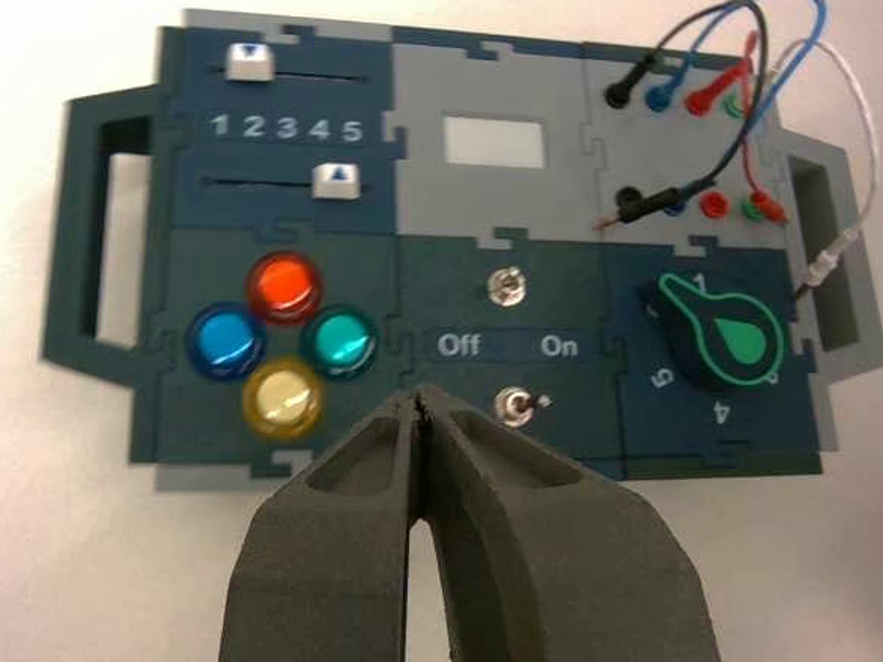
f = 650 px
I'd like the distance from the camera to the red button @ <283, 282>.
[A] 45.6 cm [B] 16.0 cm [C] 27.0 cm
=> C
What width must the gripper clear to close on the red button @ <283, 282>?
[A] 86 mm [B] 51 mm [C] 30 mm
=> C
